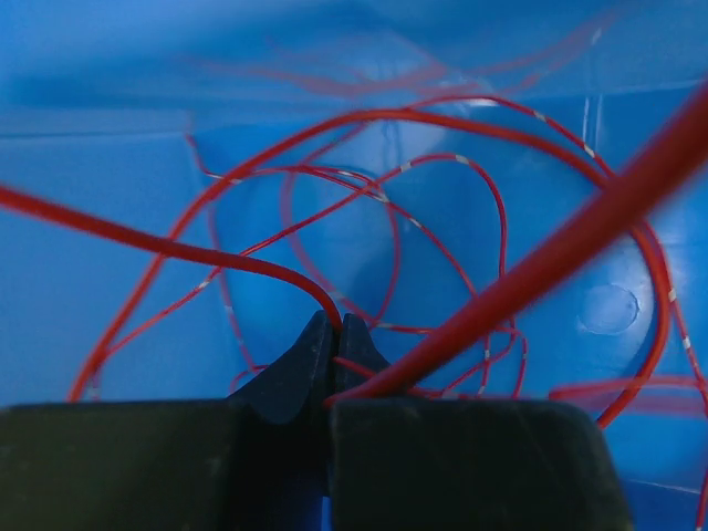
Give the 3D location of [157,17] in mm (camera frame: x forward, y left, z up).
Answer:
(154, 72, 91)

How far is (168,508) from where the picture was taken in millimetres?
29

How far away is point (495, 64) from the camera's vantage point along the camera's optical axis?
122 mm

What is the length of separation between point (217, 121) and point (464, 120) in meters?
0.089

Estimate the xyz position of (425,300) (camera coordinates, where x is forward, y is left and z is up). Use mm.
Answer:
(152, -24, -10)

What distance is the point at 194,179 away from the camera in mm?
170

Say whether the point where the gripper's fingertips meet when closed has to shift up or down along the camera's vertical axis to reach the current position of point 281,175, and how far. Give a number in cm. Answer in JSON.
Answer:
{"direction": "up", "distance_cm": 5.1}

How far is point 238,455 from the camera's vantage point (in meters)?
0.037

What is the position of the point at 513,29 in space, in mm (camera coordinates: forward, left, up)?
(117, -43, 66)

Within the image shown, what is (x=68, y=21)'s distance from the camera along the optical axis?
16.9cm

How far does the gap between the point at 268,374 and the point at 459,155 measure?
8.7cm

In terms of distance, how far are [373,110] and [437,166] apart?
0.089 feet

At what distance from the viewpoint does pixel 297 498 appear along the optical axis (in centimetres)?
6.4

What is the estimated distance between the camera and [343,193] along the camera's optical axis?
0.490ft

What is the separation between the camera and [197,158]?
166 mm

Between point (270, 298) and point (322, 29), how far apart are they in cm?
9.7

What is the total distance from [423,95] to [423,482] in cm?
12.3

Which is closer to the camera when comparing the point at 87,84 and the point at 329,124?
the point at 329,124

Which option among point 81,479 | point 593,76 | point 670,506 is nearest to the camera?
point 81,479

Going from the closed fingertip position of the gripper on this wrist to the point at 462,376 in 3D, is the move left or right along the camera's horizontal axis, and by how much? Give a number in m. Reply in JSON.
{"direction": "right", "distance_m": 0.044}

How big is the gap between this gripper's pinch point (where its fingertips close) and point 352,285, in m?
0.015

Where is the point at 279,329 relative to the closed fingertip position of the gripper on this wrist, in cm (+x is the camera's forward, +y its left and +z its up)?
(2.6, 2.6, -0.7)

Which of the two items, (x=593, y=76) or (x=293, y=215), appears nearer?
(x=593, y=76)

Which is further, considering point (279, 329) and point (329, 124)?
point (279, 329)

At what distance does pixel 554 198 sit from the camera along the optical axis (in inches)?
5.00

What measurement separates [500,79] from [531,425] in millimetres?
115

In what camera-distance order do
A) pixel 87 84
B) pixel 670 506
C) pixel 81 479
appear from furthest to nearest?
pixel 87 84
pixel 670 506
pixel 81 479
